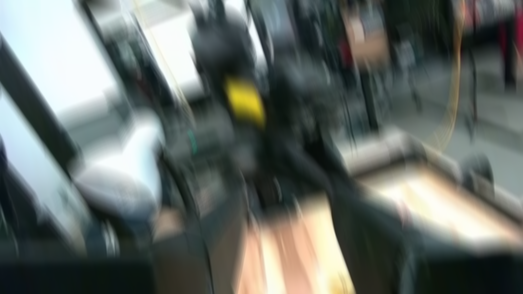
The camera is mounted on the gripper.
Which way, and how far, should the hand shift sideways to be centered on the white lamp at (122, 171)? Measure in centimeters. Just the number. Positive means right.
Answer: -21.2
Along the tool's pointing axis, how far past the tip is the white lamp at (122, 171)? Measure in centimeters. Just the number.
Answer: 23.7
